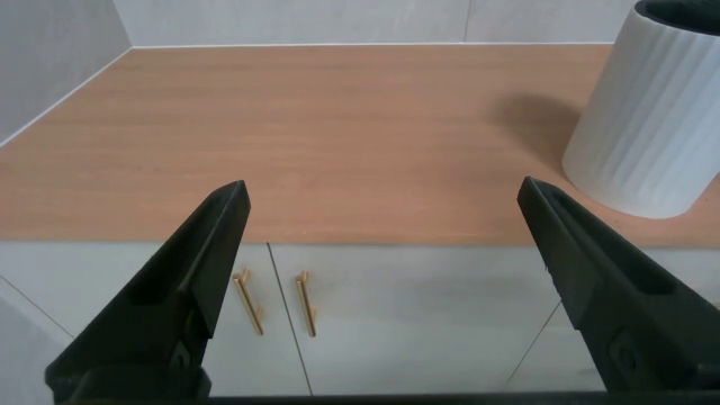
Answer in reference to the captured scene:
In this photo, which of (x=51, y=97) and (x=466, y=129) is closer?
(x=466, y=129)

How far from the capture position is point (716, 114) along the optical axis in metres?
0.315

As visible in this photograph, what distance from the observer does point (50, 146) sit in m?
0.531

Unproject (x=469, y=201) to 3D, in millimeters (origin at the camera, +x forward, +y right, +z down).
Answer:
(420, 127, -6)

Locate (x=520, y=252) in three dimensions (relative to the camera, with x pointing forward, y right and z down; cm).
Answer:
(39.1, 17.3, 4.9)

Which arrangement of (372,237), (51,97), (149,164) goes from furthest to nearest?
(51,97) → (149,164) → (372,237)

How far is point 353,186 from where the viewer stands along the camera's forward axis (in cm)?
44.6

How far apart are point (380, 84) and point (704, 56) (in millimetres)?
459

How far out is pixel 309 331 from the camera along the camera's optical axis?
56.4 cm

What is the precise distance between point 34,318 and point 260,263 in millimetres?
447

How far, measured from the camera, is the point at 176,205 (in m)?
0.424

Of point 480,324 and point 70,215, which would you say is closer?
point 70,215

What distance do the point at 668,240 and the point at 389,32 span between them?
2.261ft

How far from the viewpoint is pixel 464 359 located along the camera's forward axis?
64.9cm

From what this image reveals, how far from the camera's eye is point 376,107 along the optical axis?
1.980 ft

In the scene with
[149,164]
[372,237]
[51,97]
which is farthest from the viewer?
[51,97]

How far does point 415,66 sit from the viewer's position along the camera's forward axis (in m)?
0.739

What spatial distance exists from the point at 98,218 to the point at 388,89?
48.3cm

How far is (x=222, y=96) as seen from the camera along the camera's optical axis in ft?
2.129

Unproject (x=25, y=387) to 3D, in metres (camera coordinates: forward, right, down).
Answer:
(0.592, -0.545, 0.295)

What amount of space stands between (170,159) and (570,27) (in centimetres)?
87.2

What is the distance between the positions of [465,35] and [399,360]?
72.2 centimetres
